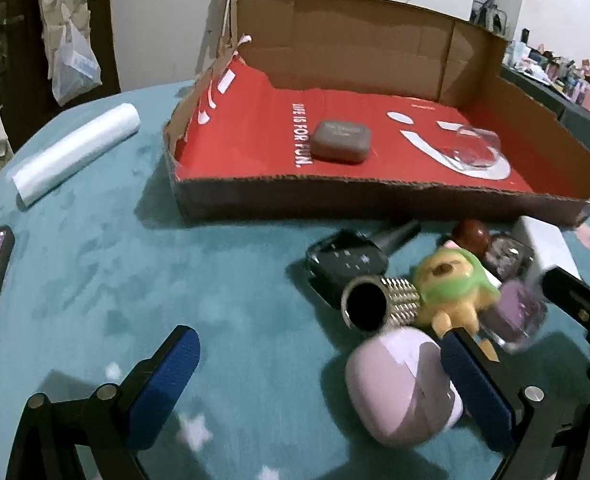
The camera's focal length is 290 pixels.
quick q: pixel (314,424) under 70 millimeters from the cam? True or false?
false

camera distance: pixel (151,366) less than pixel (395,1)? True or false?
true

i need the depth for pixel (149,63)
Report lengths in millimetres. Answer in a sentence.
Its depth is about 1151 millimeters.

